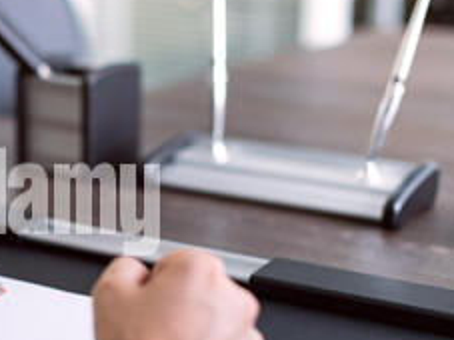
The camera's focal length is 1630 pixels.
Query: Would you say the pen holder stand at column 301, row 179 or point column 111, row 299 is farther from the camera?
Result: the pen holder stand at column 301, row 179
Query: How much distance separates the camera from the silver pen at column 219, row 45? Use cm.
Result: 130.7 cm
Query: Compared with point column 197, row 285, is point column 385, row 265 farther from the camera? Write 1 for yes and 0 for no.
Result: 1
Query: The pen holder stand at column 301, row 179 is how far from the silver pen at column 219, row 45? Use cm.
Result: 13.1 cm
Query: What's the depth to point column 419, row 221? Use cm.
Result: 121.9 cm
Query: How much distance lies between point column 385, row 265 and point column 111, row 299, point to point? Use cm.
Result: 29.2 cm
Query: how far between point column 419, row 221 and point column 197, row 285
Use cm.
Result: 38.2 cm
